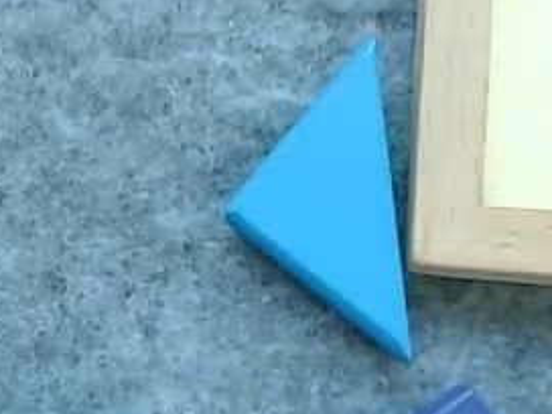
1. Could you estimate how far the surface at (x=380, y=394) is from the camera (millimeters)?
132
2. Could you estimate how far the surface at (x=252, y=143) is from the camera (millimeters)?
140
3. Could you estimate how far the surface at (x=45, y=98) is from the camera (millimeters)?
141
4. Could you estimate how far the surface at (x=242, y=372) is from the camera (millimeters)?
133
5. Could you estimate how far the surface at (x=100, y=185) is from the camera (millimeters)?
139
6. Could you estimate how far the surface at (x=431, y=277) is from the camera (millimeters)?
136
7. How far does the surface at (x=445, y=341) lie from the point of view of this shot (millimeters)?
134
